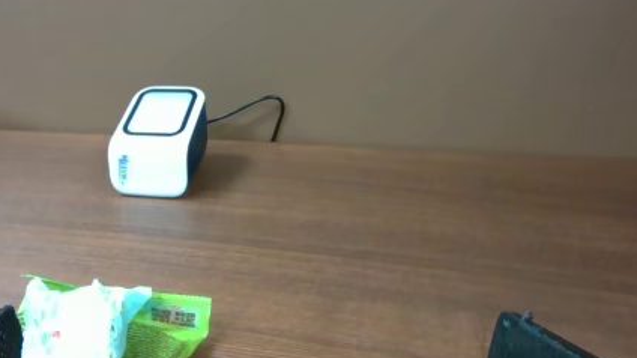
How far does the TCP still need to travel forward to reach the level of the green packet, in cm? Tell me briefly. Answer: Looks like 17.1 centimeters.
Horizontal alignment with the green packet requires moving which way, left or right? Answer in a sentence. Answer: I'd say left.
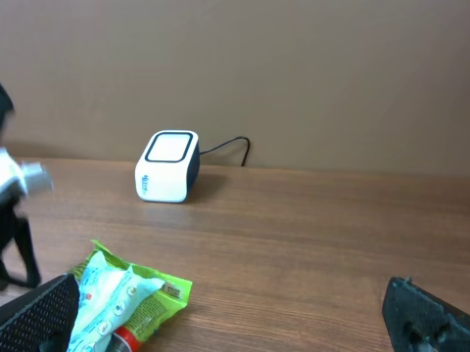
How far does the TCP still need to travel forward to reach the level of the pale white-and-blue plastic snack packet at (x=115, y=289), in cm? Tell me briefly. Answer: Looks like 13.8 centimeters.
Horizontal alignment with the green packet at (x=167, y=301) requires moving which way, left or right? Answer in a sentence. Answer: I'd say left.
